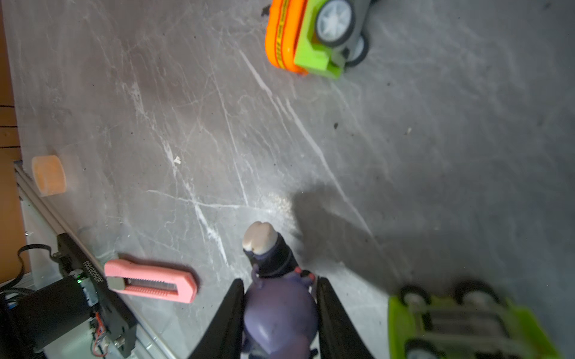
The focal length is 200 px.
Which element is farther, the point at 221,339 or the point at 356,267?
the point at 356,267

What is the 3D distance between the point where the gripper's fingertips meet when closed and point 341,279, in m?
0.038

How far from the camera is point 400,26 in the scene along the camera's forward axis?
0.080 m

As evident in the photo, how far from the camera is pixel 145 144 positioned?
17.6 cm

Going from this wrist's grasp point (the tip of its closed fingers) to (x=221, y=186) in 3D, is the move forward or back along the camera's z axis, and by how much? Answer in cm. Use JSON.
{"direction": "forward", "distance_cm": 4.7}

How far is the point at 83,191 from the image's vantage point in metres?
0.256

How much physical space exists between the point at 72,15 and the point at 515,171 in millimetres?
347

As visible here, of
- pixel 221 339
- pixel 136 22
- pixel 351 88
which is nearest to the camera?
pixel 221 339

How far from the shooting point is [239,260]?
0.145 metres

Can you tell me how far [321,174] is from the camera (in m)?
0.106

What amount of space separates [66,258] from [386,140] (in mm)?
450

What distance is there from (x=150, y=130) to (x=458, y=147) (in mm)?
201

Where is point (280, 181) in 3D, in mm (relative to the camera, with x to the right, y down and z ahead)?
(0, 4, 118)

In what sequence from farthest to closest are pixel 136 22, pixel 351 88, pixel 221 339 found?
pixel 136 22 → pixel 351 88 → pixel 221 339

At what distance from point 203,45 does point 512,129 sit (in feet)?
0.511

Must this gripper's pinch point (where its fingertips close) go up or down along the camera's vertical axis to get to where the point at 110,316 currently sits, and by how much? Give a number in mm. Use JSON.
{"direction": "down", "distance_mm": 126}

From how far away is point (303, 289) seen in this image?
0.282 feet

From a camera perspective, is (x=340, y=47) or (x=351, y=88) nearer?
(x=340, y=47)

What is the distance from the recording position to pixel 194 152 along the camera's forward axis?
149 millimetres

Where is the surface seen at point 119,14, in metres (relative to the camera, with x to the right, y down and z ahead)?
(-0.131, -0.121, 0.163)

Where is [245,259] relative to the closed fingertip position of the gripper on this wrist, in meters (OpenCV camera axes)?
(-0.024, 0.006, 0.048)

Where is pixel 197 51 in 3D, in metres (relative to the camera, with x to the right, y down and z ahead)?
(-0.054, -0.075, 0.131)

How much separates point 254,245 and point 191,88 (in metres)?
0.110

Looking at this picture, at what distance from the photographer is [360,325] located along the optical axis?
11.0cm

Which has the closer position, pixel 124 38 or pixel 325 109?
pixel 325 109

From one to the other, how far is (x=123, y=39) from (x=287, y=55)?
0.169m

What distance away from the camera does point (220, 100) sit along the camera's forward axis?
129 mm
